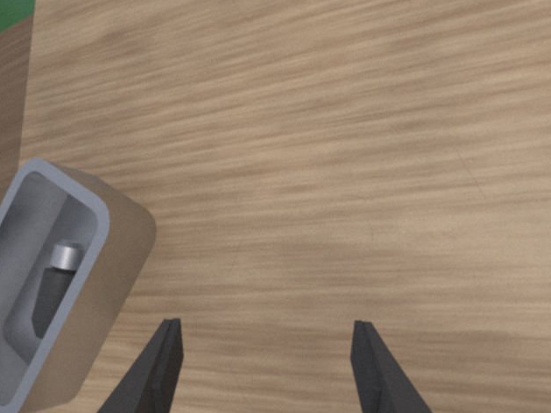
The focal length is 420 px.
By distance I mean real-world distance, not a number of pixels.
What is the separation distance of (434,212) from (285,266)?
0.191 feet

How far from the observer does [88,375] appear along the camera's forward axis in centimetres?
19.2

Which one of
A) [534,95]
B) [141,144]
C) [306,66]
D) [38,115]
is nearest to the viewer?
[534,95]

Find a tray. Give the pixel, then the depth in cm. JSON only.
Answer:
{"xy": [88, 295], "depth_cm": 17.1}

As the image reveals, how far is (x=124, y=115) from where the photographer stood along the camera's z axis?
21.1 cm

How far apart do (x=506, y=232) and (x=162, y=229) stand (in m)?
0.136

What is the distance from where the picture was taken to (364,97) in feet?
0.536

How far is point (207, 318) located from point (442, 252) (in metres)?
0.095

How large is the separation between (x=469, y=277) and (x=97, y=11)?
22.8 centimetres

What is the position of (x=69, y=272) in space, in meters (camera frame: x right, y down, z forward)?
(-0.091, 0.029, 0.187)

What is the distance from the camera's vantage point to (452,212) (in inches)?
5.66

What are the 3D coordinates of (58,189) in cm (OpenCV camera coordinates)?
(-10.7, -0.8, 20.7)

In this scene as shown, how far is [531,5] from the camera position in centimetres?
14.5

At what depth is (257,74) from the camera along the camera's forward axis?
18.4cm

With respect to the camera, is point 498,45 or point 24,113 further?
point 24,113

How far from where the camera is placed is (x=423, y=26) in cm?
15.9

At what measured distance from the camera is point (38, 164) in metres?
0.188

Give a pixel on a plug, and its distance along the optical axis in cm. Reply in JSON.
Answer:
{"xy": [56, 283], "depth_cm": 18.2}

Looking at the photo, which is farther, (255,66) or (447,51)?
(255,66)
